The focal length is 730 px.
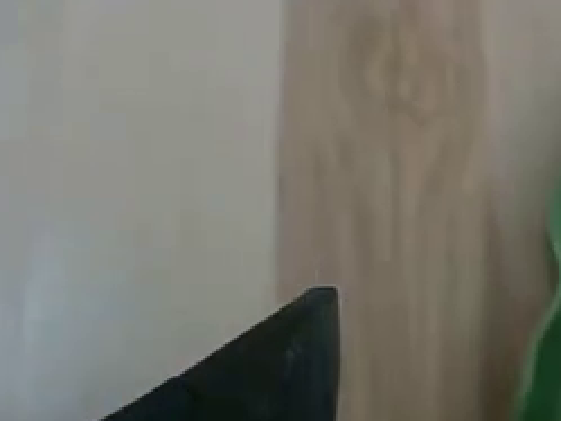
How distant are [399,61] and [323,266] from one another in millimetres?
50

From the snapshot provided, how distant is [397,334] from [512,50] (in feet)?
0.238

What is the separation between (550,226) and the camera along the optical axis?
153 mm

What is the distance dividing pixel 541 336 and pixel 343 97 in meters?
0.066

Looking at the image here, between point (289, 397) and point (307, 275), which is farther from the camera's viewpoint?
point (307, 275)

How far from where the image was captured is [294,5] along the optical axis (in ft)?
0.534

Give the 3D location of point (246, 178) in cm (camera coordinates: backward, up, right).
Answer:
(-15.2, 0.6, -0.6)

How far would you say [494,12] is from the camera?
0.167 metres

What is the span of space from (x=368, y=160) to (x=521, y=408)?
0.198ft

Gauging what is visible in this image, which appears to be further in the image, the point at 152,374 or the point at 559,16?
the point at 559,16

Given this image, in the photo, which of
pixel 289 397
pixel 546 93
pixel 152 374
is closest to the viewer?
pixel 289 397

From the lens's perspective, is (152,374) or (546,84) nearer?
(152,374)

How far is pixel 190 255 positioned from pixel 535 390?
74 millimetres

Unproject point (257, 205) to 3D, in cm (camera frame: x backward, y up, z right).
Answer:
(-15.1, 0.1, -0.4)

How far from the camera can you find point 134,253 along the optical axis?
147 mm

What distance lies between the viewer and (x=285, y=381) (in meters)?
0.078

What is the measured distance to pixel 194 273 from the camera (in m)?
0.147

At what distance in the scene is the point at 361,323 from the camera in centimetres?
14.7

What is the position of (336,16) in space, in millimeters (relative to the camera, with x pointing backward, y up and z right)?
(-163, 43, 13)

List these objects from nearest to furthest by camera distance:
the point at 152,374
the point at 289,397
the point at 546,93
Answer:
1. the point at 289,397
2. the point at 152,374
3. the point at 546,93

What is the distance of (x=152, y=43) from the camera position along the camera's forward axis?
0.517 feet

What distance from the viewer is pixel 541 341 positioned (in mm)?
146

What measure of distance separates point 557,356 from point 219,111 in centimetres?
8.7
